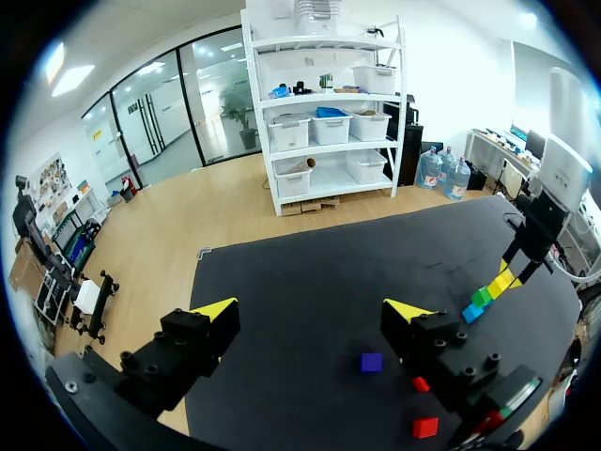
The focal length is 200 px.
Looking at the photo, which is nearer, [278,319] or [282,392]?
[282,392]

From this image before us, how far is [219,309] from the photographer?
0.09 m

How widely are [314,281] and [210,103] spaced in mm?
3035

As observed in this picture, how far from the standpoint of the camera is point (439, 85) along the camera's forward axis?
1508 millimetres

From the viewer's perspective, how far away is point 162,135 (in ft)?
7.50

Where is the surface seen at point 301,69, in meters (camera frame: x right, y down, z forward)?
(-0.067, -1.397, 1.316)

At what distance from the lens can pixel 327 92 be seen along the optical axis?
3.908 feet

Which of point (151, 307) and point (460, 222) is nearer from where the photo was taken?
point (460, 222)

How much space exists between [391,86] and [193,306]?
1.67 m

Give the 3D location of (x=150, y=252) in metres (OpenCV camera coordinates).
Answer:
(-1.566, 0.224, 1.477)

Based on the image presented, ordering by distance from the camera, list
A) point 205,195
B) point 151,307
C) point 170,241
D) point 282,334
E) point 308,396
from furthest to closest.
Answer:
point 205,195, point 170,241, point 151,307, point 282,334, point 308,396

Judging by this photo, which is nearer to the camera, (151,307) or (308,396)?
(308,396)

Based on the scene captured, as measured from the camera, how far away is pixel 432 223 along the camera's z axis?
0.47m

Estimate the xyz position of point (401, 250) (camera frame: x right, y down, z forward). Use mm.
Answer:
(211, 48, 418)

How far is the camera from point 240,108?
2.38 metres

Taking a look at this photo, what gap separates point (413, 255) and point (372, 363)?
0.872 ft

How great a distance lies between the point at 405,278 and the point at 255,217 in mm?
1549

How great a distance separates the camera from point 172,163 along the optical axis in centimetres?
265.1

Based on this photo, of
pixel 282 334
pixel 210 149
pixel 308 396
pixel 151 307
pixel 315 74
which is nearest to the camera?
pixel 308 396

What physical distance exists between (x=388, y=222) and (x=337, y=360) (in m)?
0.36

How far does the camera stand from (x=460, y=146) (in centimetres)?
204.1

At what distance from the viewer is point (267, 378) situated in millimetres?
242

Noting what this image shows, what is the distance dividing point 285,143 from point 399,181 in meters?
1.25
